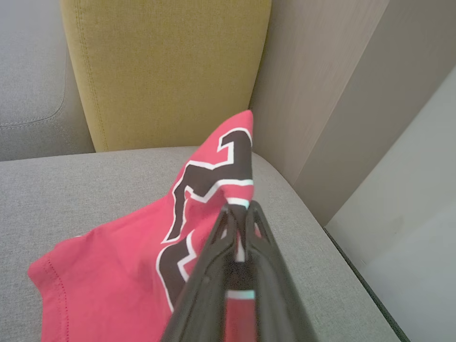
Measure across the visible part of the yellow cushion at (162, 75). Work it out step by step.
Actual size ≈ 29.1 cm
Edges: (75, 75), (255, 75)
Size in the image = 255 − 75 = 180 px
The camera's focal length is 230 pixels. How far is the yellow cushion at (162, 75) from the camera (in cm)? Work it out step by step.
Depth = focal length × actual size ÷ size in the image = 230 × 29.1 ÷ 180 = 37.2 cm
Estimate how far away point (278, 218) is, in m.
0.319
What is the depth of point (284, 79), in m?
0.417
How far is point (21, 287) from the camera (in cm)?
18.7
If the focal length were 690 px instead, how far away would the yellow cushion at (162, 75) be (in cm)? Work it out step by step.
Depth = focal length × actual size ÷ size in the image = 690 × 29.1 ÷ 180 = 111.5 cm
